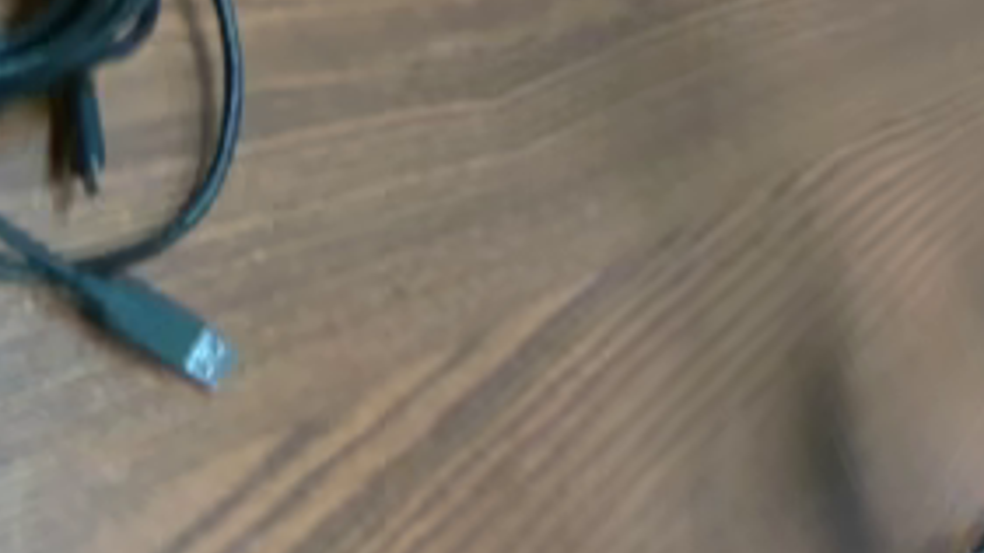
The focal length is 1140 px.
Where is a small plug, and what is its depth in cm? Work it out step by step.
Pixel: (155, 327)
Opposite edges: (85, 284), (227, 369)
Size in pixels = √((227 - 85)² + (369 - 284)²) = 165 px
Physical size ≈ 4.3 cm
Distance from the camera = focal length × physical size / size in pixels = 1140 × 4.3 / 165 = 29.7 cm
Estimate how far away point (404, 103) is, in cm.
37.4
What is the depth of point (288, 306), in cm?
31.8
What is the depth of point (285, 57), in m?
0.345
